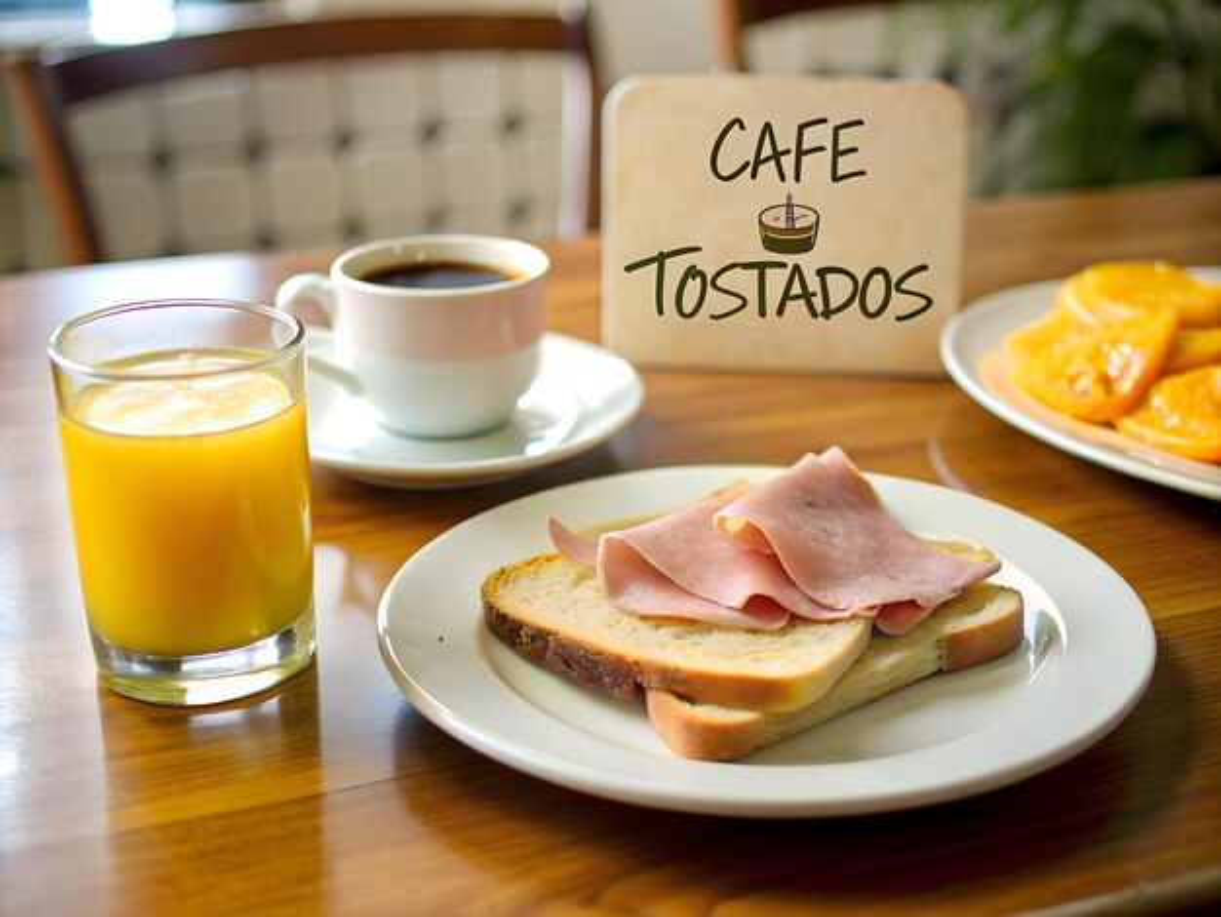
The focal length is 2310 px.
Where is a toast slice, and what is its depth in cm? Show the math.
Pixel: (662, 648)
Opposite edges: (486, 609), (837, 676)
Size in pixels = √((837 - 486)² + (676 - 609)²) = 357 px
Physical size ≈ 10.8 cm
Distance = focal length · physical size / size in pixels = 2310 · 10.8 / 357 = 69.9 cm
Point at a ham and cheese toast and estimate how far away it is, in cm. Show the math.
Pixel: (755, 609)
Opposite edges: (486, 621), (1021, 598)
Size in pixels = √((1021 - 486)² + (621 - 598)²) = 535 px
Physical size ≈ 16.5 cm
Distance = focal length · physical size / size in pixels = 2310 · 16.5 / 535 = 71.2 cm
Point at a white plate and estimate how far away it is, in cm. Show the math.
Pixel: (822, 759)
Opposite edges: (383, 654), (1143, 683)
Size in pixels = √((1143 - 383)² + (683 - 654)²) = 761 px
Physical size ≈ 22.6 cm
Distance = focal length · physical size / size in pixels = 2310 · 22.6 / 761 = 68.6 cm
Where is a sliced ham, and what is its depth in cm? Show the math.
Pixel: (779, 555)
Opposite edges: (560, 551), (993, 562)
Size in pixels = √((993 - 560)² + (562 - 551)²) = 433 px
Physical size ≈ 13.6 cm
Distance = focal length · physical size / size in pixels = 2310 · 13.6 / 433 = 72.6 cm
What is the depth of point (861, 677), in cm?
68.6
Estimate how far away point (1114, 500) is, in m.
0.853
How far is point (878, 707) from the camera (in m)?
0.694
